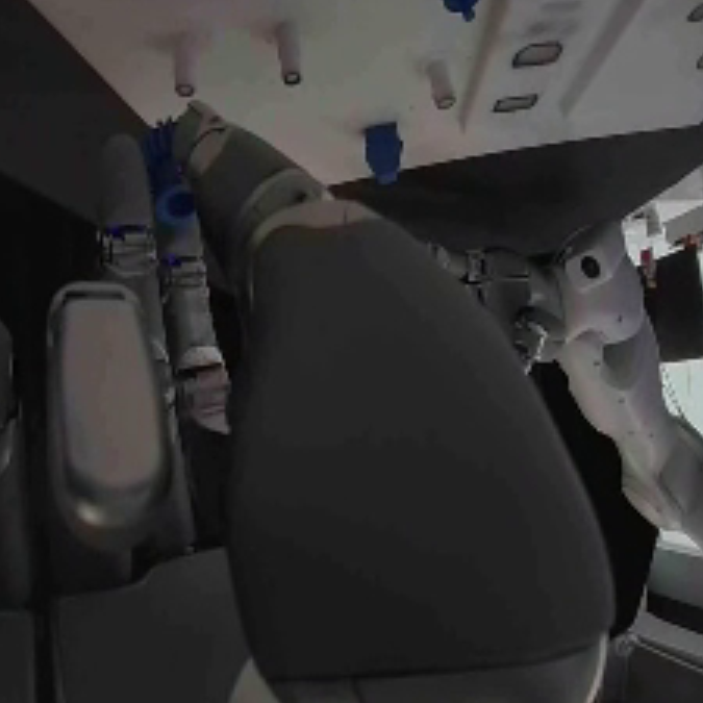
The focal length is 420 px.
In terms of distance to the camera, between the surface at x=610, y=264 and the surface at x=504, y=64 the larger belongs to the surface at x=610, y=264.
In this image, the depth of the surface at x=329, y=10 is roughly 13 cm.
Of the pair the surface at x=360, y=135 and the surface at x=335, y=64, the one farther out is the surface at x=360, y=135.
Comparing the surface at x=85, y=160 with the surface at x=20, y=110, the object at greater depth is the surface at x=85, y=160.
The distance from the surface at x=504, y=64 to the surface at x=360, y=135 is 9 cm.
